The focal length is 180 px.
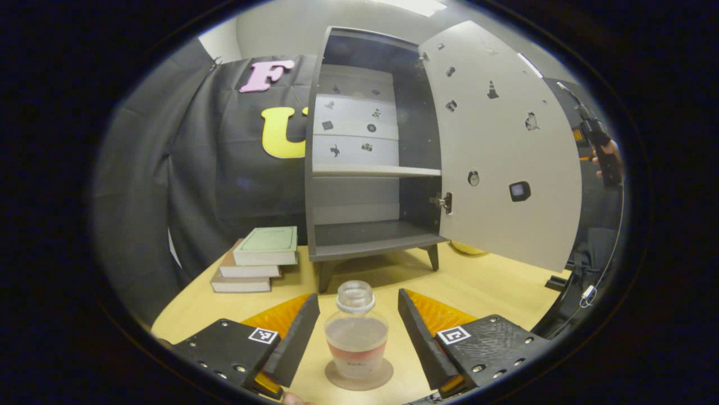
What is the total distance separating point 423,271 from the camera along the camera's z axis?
0.524 metres

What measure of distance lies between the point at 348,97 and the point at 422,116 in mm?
338

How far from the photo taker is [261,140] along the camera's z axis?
708mm

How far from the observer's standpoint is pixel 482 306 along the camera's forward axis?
29.6 centimetres

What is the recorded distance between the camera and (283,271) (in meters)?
0.528

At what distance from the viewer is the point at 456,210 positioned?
1.369 ft

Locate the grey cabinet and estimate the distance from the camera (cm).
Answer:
(364, 169), 39.7 cm

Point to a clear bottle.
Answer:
(356, 331)

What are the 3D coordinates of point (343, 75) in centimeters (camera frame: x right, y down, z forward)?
(-7.1, -68.9, 62.1)

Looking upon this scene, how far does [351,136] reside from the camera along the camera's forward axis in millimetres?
664

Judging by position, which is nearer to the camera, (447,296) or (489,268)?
(447,296)

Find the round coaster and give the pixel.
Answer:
(359,377)

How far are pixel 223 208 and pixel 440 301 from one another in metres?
0.927

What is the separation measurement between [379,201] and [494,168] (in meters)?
0.472

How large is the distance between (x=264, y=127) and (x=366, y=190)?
603 millimetres

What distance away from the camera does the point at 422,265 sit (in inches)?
22.37

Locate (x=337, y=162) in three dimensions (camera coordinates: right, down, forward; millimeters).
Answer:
(-82, -188, 663)

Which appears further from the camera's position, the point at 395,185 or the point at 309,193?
the point at 395,185

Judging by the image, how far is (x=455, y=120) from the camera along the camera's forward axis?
0.381 meters

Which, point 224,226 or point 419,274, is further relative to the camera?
point 224,226
